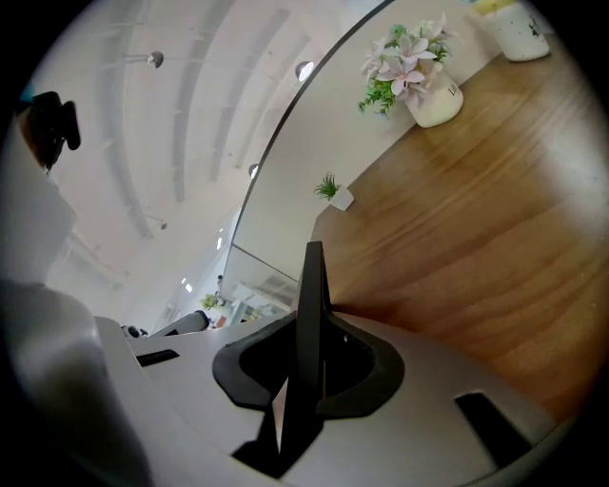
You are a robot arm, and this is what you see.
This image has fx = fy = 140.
Q1. What's the additional depth of pixel (186, 259) compared with pixel (285, 154)?
A1. Roughly 296.5 centimeters.

Q2. What's the range from the camera to pixel (196, 204)?
A2. Roughly 352.1 centimeters.

Q3. From the viewpoint of this shot, is pixel (368, 219) under 50 centimeters away?
A3. Yes.

Q4. what is the distance from camera to pixel (245, 181) minus the distance to pixel (270, 208)
A4. Roughly 391.5 centimeters.

Q5. dist pixel (196, 204) to pixel (245, 181)?
A5. Roughly 179.6 centimeters.

Q6. How far back from the lens is pixel (415, 198)?
A6. Roughly 16.0 centimeters.

Q7. need distance pixel (368, 219) to pixel (270, 208)
A7. Roughly 40.8 centimeters.

